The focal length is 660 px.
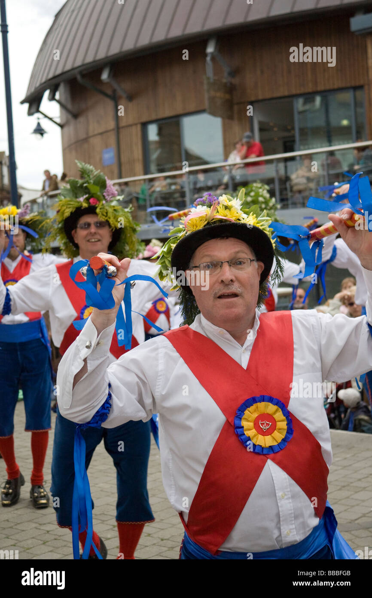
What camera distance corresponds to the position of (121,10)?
16.5m

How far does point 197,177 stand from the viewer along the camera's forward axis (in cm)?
1184

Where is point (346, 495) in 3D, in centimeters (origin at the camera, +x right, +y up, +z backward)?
(126, -153, -518)

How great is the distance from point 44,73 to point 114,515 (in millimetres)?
16520

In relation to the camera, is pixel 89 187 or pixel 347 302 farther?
pixel 347 302

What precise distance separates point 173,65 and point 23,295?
13.6 m

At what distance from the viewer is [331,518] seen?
251 cm

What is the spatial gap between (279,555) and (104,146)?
1735 cm

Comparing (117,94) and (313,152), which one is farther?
(117,94)

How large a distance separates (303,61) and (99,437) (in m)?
12.9

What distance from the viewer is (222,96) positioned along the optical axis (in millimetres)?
15164

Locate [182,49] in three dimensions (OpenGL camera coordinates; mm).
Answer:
(-89, 6047, -16094)

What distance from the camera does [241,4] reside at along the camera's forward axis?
14.2 meters

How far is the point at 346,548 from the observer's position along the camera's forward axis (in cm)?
254

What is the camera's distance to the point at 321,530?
96.5 inches

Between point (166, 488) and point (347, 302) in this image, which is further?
point (347, 302)

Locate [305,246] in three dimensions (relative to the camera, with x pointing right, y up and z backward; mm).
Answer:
(556, 243, -3084)

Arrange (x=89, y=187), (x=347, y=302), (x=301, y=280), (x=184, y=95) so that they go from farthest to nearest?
(x=184, y=95) → (x=301, y=280) → (x=347, y=302) → (x=89, y=187)

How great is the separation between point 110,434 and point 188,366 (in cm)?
149

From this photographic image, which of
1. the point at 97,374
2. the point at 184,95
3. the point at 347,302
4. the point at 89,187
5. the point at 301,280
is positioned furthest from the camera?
the point at 184,95

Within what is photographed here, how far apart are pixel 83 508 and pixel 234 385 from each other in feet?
2.43

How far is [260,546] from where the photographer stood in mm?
2293

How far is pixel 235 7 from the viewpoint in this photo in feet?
47.0
